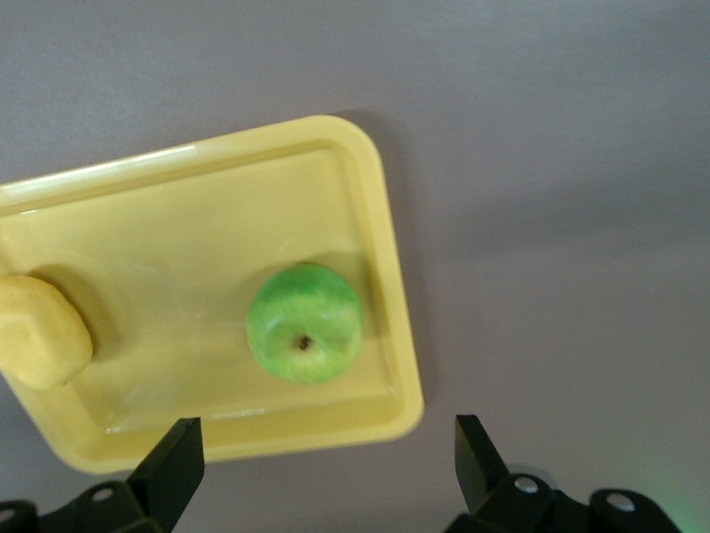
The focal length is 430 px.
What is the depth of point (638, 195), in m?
0.300
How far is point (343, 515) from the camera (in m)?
0.446
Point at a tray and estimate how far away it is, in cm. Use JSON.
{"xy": [161, 243], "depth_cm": 32.1}
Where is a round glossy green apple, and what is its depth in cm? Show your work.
Location: (304, 315)
Edge pixels: (304, 263), (304, 382)
Span in pixels = 382 − 263 = 119 px
Actual span ≈ 8.1 cm
Depth = focal length × actual span / span in pixels = 430 × 8.1 / 119 = 29.3 cm
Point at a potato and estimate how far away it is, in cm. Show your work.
Location: (46, 339)
Edge pixels: (46, 283), (46, 388)
Span in pixels = 388 − 283 = 105 px
Actual span ≈ 7.8 cm
Depth = focal length × actual span / span in pixels = 430 × 7.8 / 105 = 31.9 cm
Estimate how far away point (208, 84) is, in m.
0.279
